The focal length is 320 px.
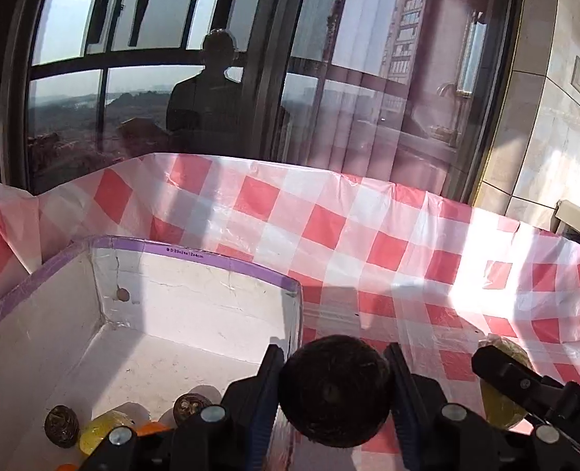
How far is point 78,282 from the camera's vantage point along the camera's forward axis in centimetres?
29.2

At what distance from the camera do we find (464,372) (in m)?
0.342

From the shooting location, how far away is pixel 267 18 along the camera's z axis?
0.448 metres

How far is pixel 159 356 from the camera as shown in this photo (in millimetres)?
316

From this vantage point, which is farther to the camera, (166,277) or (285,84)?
(285,84)

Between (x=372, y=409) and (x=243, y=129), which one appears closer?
(x=372, y=409)

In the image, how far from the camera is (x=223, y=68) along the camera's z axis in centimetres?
52.3

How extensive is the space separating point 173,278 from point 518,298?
568 mm

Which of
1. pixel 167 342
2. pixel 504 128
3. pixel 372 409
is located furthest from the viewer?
pixel 504 128

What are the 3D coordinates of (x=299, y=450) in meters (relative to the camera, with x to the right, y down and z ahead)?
(0.003, 0.190, 0.239)

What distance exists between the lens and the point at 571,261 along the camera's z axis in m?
0.446

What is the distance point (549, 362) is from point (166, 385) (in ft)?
1.810

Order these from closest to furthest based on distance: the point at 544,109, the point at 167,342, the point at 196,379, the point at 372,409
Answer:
the point at 372,409 < the point at 196,379 < the point at 167,342 < the point at 544,109

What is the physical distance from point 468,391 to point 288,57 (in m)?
0.584

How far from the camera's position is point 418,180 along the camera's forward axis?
0.762 metres

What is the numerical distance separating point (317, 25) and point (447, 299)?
55.0 centimetres

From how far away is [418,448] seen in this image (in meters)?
0.058

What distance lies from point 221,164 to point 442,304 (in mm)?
422

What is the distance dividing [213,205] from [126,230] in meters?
0.142

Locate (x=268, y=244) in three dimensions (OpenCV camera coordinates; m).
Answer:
(-0.034, 0.013, 0.494)

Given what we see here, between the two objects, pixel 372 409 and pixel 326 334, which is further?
pixel 326 334

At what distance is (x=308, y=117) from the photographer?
0.602 m

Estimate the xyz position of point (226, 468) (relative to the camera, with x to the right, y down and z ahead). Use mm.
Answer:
(-17, 53, 59)
